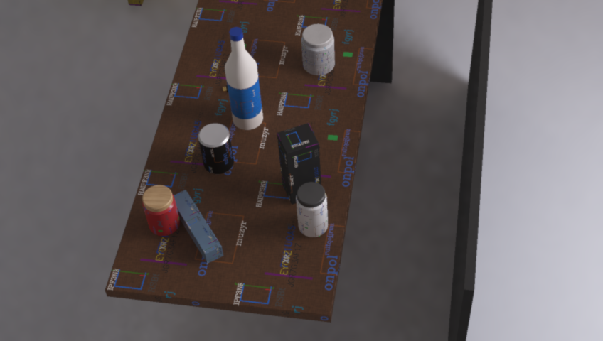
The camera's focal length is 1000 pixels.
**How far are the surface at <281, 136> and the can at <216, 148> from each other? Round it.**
0.2 m.

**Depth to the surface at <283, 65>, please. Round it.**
2.6 m.

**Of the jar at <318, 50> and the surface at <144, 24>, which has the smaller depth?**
The jar at <318, 50>.

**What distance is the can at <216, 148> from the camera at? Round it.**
2.3 m.

